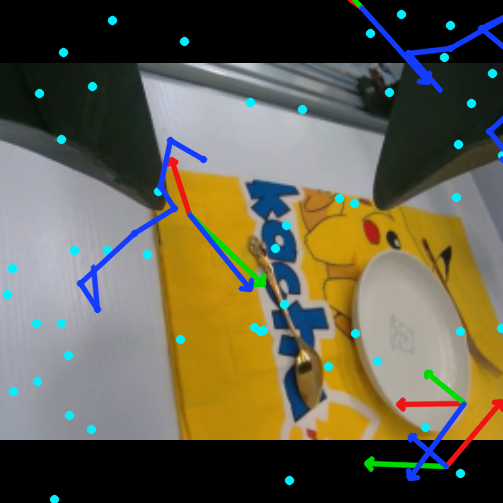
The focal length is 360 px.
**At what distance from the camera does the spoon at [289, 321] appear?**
322 mm

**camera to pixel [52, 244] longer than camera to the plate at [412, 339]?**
no

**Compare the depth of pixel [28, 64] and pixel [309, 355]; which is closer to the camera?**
pixel [28, 64]

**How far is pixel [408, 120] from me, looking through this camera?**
112 mm

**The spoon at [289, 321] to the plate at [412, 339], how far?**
186 mm

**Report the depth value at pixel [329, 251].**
394 mm

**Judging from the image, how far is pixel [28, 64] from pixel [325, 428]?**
324 mm

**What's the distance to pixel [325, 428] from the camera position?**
306 mm

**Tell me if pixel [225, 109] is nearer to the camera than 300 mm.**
no

